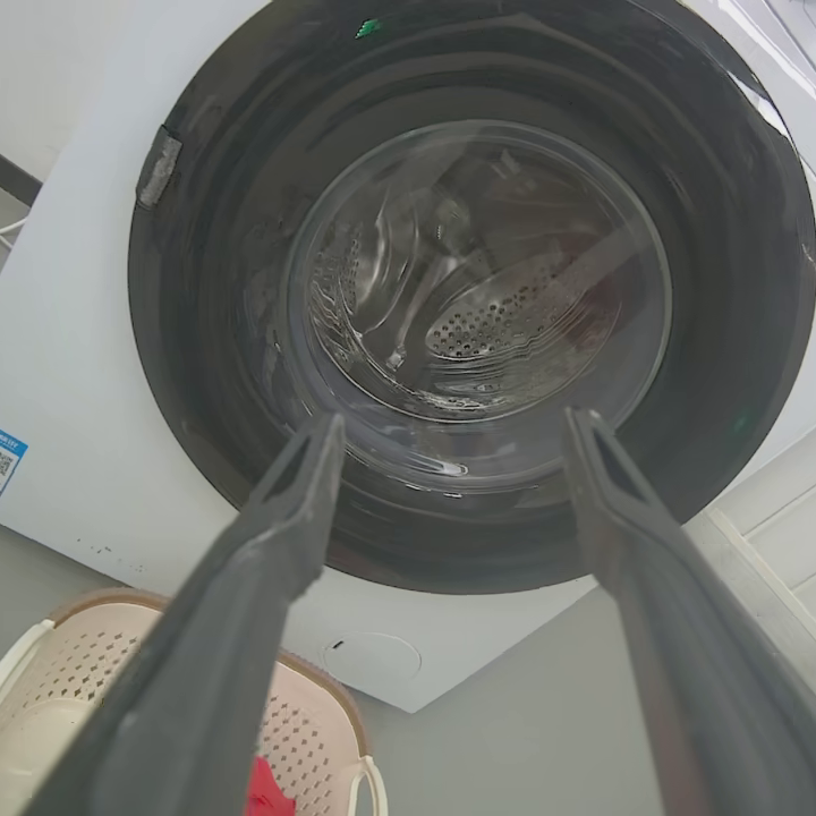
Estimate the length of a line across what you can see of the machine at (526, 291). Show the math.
Actual size ≈ 61.9 cm
Edges: (100, 97), (815, 424)
Size in the image = sqrt((815 - 100)^2 + (424 - 97)^2) = 786 px
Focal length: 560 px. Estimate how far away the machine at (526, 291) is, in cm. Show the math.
Distance from the camera = focal length * actual size / size in the image = 560 * 61.9 / 786 = 44.1 cm
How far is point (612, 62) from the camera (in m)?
0.33
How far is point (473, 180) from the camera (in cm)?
41.4
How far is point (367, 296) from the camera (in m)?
0.47
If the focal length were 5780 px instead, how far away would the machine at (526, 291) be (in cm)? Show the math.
Distance from the camera = focal length * actual size / size in the image = 5780 * 61.9 / 786 = 455.2 cm
